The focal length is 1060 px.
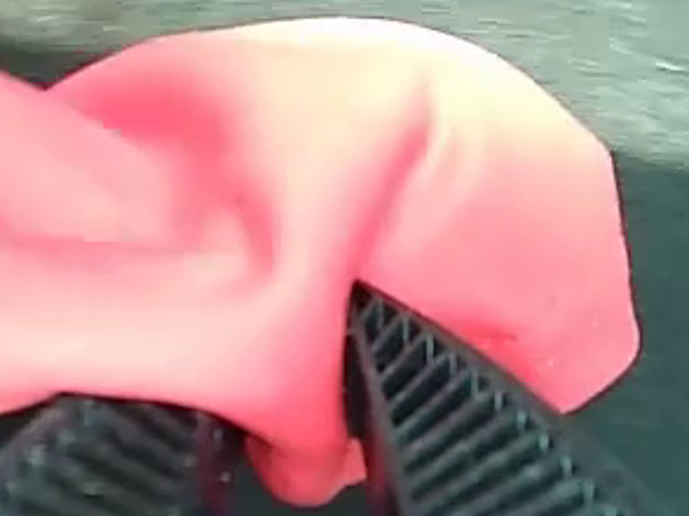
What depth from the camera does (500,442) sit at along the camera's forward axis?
10.5 cm

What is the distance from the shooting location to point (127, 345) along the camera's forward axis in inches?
4.44

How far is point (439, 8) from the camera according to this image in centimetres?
20.0

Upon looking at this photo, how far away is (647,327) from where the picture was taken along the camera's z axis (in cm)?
23.8

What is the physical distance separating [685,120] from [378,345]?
4.67 inches

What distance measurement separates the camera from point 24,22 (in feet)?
0.660

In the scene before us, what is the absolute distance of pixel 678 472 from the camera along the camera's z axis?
0.845ft

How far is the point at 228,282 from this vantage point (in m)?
0.120

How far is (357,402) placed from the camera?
0.400ft

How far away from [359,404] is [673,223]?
0.127 metres

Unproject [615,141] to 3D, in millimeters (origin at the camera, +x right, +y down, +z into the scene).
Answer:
(56, -24, 215)

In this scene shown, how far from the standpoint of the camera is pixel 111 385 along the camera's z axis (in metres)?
0.112

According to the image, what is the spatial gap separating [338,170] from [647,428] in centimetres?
14.9

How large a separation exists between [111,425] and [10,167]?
3.3 centimetres

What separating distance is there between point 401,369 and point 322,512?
155mm

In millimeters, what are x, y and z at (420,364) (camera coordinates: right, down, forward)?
(8, 12, 119)

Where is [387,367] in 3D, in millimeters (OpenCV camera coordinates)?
(5, 12, 120)
